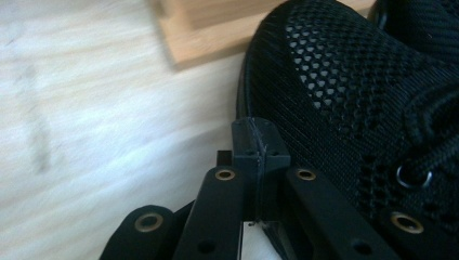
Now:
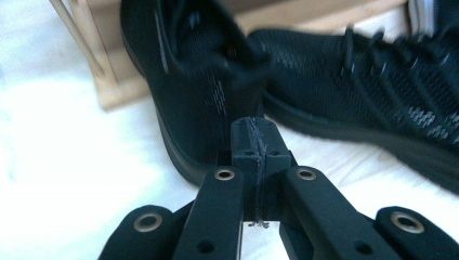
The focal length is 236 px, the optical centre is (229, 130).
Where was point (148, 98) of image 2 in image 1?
[235, 58]
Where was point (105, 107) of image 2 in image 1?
[176, 65]
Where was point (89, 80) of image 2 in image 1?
[145, 22]
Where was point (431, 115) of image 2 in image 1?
out of view
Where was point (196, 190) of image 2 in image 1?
hidden
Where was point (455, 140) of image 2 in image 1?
out of view
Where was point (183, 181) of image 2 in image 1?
hidden
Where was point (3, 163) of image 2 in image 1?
[28, 140]
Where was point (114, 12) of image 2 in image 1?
out of view
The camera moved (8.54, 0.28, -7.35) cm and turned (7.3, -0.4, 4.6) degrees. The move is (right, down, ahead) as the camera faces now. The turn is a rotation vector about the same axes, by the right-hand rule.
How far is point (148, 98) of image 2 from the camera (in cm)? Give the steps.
Match in image 1: (235, 58)
Lens distortion: small
With the camera's turn undone = (235, 58) rotated by (-7.3, 0.4, -4.6) degrees = (232, 89)
Shift in x = 232 - 148 = 84 px
Pixels from centre = 232 - 229 = 3 px
Depth = (focal length × move right - pixels from centre × move ahead) / shift = (236 × 8.54 - 3 × (-7.35)) / 84 = (2015.44 - (-22.05)) / 84 = 2037.49 / 84 = 24.3 cm
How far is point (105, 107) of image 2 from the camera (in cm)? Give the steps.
Match in image 1: (176, 65)
Lens distortion: small
With the camera's turn undone = (176, 65) rotated by (-7.3, 0.4, -4.6) degrees = (175, 101)
Shift in x = 175 - 105 = 70 px
Pixels from centre = 175 - 229 = -54 px
Depth = (focal length × move right - pixels from centre × move ahead) / shift = (236 × 8.54 - (-54) × (-7.35)) / 70 = (2015.44 - 396.9) / 70 = 1618.54 / 70 = 23.1 cm
